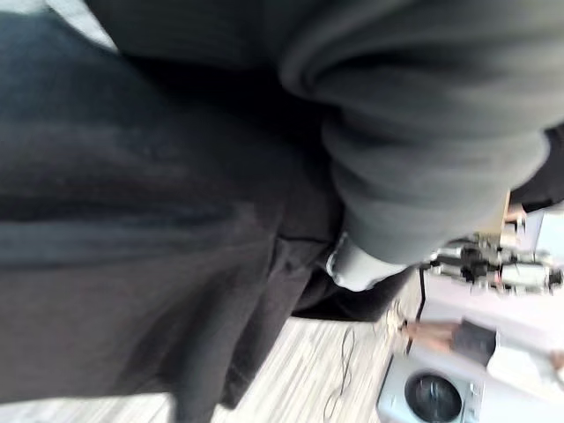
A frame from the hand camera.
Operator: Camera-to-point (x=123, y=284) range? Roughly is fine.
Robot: The camera is 9 centimeters from point (x=123, y=284).
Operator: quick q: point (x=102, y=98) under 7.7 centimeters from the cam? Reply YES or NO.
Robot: NO
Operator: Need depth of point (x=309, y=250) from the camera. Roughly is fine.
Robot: That's 14 centimeters.
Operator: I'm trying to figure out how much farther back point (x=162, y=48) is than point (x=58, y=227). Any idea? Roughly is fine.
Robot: 5 centimeters more distance.
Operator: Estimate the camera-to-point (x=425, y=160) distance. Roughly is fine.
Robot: Somewhere near 8 centimeters.
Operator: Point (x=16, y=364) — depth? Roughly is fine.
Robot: Looks like 9 centimeters.
